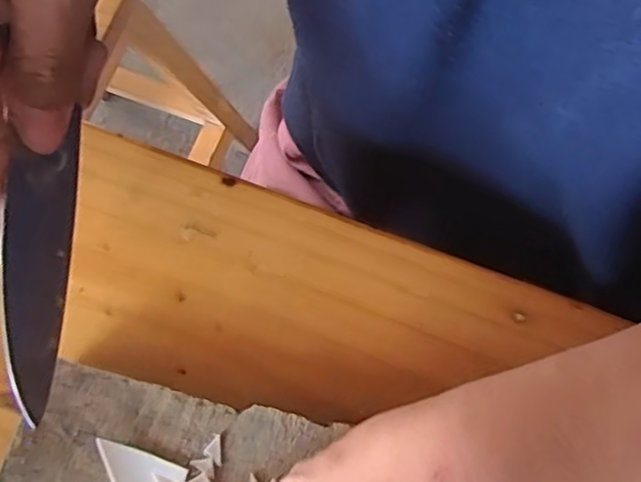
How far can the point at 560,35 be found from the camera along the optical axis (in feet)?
0.57

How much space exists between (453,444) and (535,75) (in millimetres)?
118

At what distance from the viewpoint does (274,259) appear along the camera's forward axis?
0.24m

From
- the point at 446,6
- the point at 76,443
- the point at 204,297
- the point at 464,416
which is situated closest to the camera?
the point at 464,416

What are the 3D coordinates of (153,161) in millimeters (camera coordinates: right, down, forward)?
(-66, -32, 257)

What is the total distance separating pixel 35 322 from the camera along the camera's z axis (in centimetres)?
20.6

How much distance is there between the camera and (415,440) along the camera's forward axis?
0.467ft

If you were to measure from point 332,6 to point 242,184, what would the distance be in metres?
0.08

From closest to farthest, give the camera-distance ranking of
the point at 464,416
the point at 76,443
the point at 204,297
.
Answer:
the point at 464,416 < the point at 76,443 < the point at 204,297

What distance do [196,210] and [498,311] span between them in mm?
125

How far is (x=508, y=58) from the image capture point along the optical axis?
19.4 centimetres

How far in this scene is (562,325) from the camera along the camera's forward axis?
0.22 m

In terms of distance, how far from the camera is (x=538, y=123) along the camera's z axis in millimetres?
198

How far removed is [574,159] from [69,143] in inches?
6.98

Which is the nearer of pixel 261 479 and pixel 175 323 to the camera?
pixel 261 479

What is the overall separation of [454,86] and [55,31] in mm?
133

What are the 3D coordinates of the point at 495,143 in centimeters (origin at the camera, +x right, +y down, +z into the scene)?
(6.5, -3.6, 22.1)

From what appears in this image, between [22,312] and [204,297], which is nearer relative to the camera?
[22,312]

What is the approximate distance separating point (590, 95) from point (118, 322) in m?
0.18

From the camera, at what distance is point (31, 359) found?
0.657ft

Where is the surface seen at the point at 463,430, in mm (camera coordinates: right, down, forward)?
(33, 44, 139)

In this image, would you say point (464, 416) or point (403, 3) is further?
point (403, 3)

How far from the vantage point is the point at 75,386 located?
0.22 m
